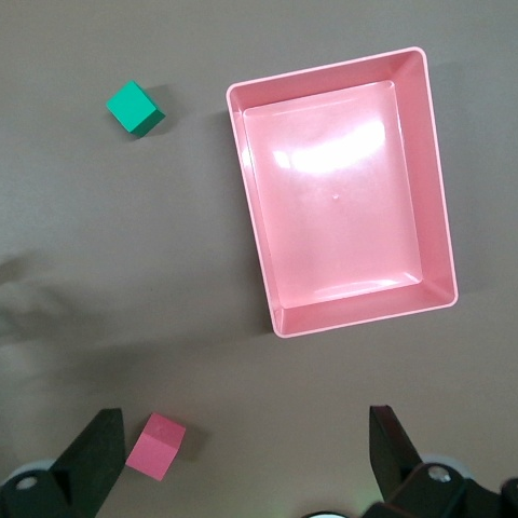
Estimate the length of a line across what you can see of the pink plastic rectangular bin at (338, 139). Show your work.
Actual span ≈ 32.1 cm
Edges: (324, 67), (374, 319)
Span in the image = √((374 − 324)² + (319 − 67)²) = 257 px
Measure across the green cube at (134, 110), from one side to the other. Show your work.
Actual span ≈ 5.0 cm
Edges: (121, 122), (149, 97)
Span in the image = √((149 − 121)² + (122 − 97)²) = 38 px
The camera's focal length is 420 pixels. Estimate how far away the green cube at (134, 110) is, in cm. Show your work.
Depth = focal length × actual span / span in the image = 420 × 5.0 / 38 = 55.3 cm
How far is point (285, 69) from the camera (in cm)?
58.1
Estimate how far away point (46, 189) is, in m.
0.612
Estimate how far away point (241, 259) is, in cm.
62.7
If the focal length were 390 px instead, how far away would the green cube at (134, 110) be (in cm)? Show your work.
Depth = focal length × actual span / span in the image = 390 × 5.0 / 38 = 51.3 cm
